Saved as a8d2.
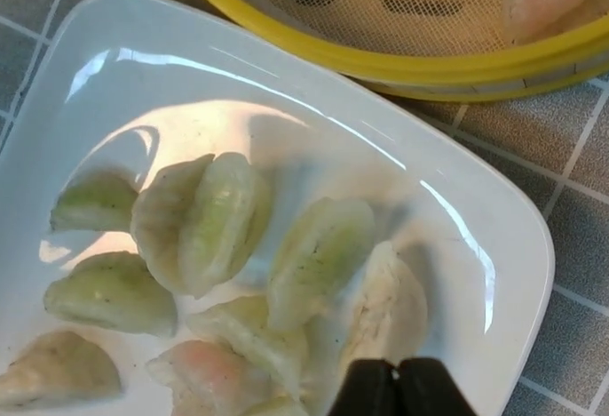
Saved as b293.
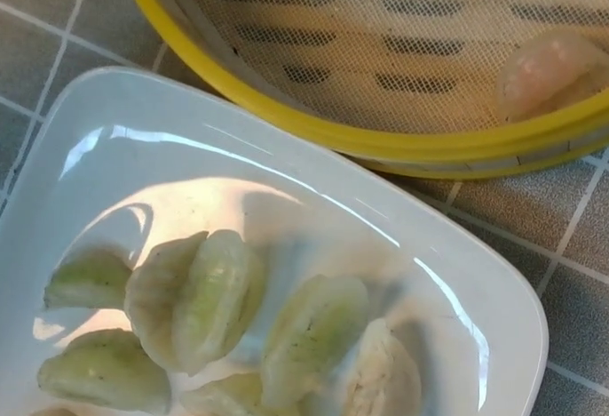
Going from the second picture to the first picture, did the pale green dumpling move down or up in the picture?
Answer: up
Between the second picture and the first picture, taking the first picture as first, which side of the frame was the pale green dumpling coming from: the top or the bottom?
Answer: the top
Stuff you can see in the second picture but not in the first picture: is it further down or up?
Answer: up
